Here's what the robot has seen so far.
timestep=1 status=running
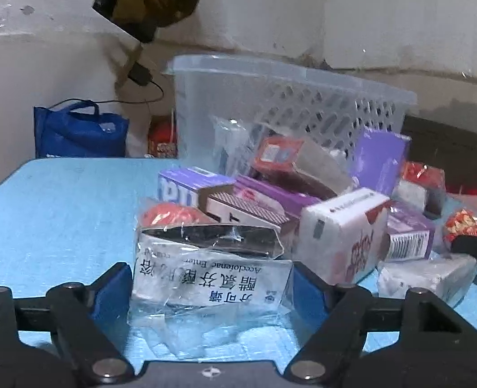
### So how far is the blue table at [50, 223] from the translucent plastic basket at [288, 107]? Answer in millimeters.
232mm

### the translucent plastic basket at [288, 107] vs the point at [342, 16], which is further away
The point at [342, 16]

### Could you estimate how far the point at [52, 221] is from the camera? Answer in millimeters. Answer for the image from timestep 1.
235mm

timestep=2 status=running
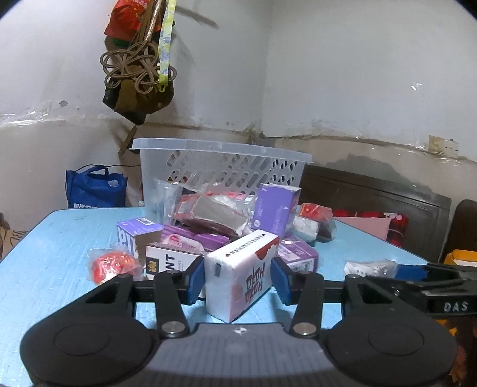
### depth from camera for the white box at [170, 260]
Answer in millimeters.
164mm

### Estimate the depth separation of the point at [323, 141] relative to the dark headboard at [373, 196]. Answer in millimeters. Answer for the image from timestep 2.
219mm

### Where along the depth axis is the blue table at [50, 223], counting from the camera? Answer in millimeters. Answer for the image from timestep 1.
228mm

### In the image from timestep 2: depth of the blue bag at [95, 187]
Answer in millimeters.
718mm

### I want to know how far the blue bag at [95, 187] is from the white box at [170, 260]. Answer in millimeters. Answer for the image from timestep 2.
750mm

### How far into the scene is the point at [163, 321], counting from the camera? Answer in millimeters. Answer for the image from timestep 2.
62mm

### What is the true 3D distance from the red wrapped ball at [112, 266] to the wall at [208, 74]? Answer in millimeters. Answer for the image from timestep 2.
1238mm

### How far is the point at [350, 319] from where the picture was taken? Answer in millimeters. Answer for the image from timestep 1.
83mm

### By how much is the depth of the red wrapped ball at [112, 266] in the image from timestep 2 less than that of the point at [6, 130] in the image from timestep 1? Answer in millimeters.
619mm

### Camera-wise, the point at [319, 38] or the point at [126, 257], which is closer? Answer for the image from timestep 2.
The point at [126, 257]

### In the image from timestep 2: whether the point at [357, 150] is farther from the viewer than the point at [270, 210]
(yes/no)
Yes

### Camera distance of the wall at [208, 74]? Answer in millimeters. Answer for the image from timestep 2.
1079mm

